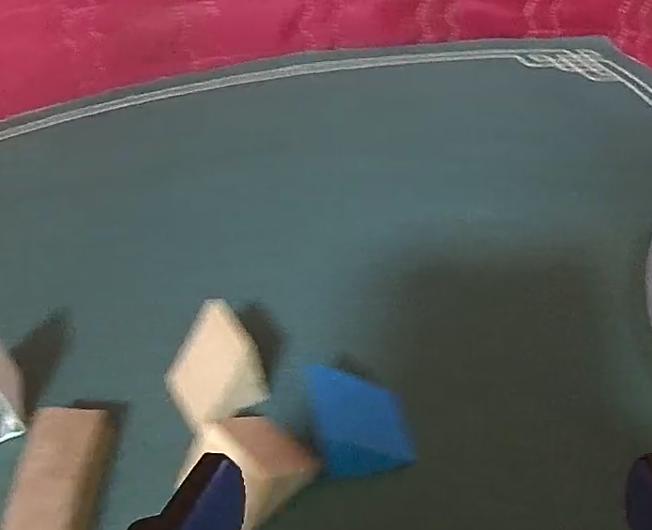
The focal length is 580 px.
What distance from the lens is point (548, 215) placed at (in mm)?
273

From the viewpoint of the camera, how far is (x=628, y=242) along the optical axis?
252 mm

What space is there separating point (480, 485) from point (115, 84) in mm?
430

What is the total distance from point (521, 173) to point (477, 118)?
0.07m

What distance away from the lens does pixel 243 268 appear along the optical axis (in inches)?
10.29

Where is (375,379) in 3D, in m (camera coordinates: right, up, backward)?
(0.018, -0.041, -0.206)

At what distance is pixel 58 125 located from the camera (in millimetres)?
415

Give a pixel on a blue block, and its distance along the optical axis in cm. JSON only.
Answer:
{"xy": [356, 421], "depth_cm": 17.4}

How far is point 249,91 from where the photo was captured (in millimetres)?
414

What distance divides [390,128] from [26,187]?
0.795 ft

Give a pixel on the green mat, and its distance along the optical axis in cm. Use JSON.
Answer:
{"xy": [483, 204], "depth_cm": 28.4}

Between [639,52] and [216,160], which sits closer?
[216,160]

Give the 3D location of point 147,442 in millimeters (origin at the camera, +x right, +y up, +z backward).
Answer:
(-66, -61, -194)

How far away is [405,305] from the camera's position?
0.23m

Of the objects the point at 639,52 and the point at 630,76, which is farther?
the point at 639,52

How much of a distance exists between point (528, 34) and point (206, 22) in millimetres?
283

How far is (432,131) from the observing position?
347 millimetres

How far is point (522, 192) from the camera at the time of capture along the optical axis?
29.0 centimetres

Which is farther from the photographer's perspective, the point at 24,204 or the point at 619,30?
the point at 619,30
